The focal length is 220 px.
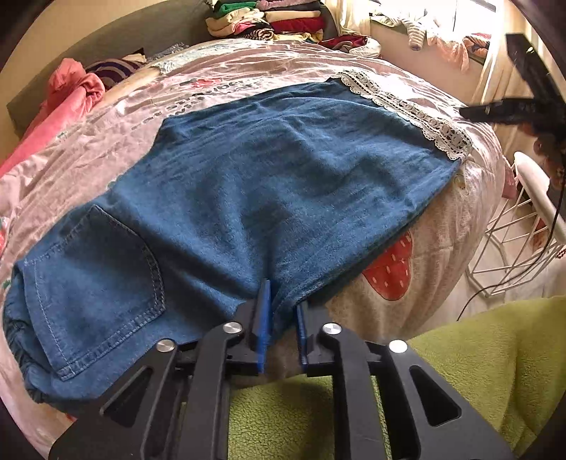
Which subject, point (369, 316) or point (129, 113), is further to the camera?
point (129, 113)

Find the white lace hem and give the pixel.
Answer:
(406,109)

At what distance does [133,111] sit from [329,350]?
46.6cm

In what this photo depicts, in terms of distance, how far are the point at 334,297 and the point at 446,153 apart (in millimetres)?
202

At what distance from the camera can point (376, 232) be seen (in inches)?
5.02

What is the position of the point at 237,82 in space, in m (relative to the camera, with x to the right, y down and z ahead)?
(-0.077, -0.266, 0.311)

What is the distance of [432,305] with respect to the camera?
14.9 cm

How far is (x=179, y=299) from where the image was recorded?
0.370 ft

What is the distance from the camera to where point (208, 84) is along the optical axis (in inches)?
12.80

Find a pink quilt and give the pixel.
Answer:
[67, 92]

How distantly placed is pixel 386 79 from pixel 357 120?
0.24 metres

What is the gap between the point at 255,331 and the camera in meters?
0.07

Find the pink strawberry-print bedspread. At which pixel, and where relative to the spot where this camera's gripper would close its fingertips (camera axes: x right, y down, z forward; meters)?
(417, 88), offset (0.290, -0.340, 0.184)

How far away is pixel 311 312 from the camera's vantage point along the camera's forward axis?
0.09 meters

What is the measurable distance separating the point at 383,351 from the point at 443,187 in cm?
16.6

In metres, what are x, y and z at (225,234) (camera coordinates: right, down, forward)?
(-0.034, 0.001, 0.129)

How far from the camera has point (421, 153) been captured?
177mm

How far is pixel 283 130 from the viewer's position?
0.18 meters

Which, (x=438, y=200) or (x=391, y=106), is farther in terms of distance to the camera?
(x=391, y=106)

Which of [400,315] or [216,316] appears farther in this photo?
[400,315]
